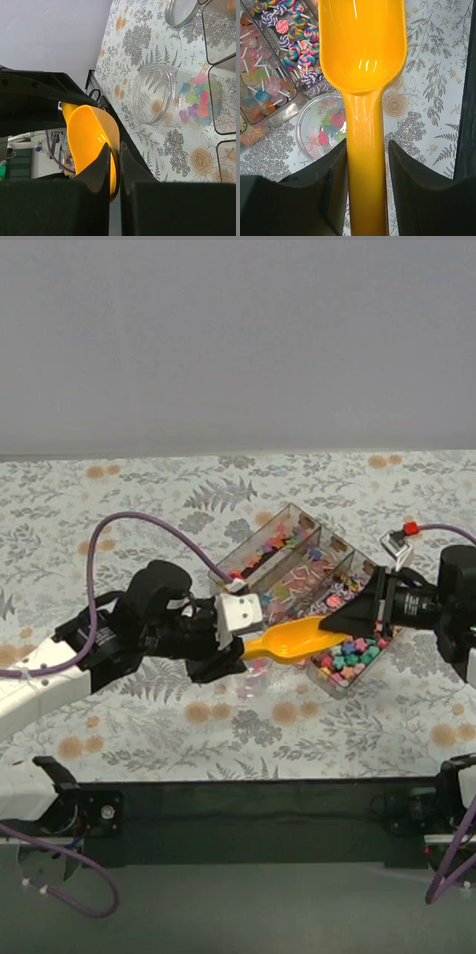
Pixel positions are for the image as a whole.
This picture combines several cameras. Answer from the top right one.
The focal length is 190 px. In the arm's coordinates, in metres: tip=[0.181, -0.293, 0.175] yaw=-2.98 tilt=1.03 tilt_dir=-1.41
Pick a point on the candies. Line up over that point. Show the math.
Candies: pixel (291, 34)
Where the gripper would land: (369, 143)
Gap right in the picture ~ -0.133 m
Gap up in the picture ~ 0.185 m
Picture right, in the arm's axes = (cos(yaw), sin(yaw)) = (cos(-2.98), sin(-2.98)) = (-0.987, -0.161)
Picture up, in the arm's axes = (-sin(yaw), cos(yaw)) = (0.161, -0.987)
Move = gap right * picture right + gap up * picture up = -0.133 * (-0.987, -0.161) + 0.185 * (0.161, -0.987) = (0.161, -0.161) m
Goal = tip + move = (0.181, -0.293) + (0.161, -0.161) = (0.342, -0.454) m
Length of the move = sqrt(0.161**2 + (-0.161)**2) = 0.228 m
Lined up already (within 0.02 m)? 0.228 >= 0.02, so no
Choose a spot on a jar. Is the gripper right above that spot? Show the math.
Jar: pixel (306, 118)
Where the gripper would land: (369, 143)
Gap right in the picture ~ -0.105 m
Gap up in the picture ~ 0.045 m
Picture right, in the arm's axes = (cos(yaw), sin(yaw)) = (cos(-2.98), sin(-2.98)) = (-0.987, -0.161)
Picture up, in the arm's axes = (-sin(yaw), cos(yaw)) = (0.161, -0.987)
Move = gap right * picture right + gap up * picture up = -0.105 * (-0.987, -0.161) + 0.045 * (0.161, -0.987) = (0.111, -0.028) m
Goal = tip + move = (0.181, -0.293) + (0.111, -0.028) = (0.292, -0.321) m
Length of the move = sqrt(0.111**2 + (-0.028)**2) = 0.114 m
Lined up (within 0.02 m)? 0.114 >= 0.02, so no
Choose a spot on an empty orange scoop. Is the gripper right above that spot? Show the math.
Empty orange scoop: pixel (362, 44)
Where the gripper would land: (369, 143)
Gap right in the picture ~ -0.005 m
Gap up in the picture ~ 0.075 m
Picture right, in the arm's axes = (cos(yaw), sin(yaw)) = (cos(-2.98), sin(-2.98)) = (-0.987, -0.161)
Picture up, in the arm's axes = (-sin(yaw), cos(yaw)) = (0.161, -0.987)
Move = gap right * picture right + gap up * picture up = -0.005 * (-0.987, -0.161) + 0.075 * (0.161, -0.987) = (0.017, -0.073) m
Goal = tip + move = (0.181, -0.293) + (0.017, -0.073) = (0.198, -0.366) m
Length of the move = sqrt(0.017**2 + (-0.073)**2) = 0.075 m
Lined up (within 0.02 m)? 0.075 >= 0.02, so no
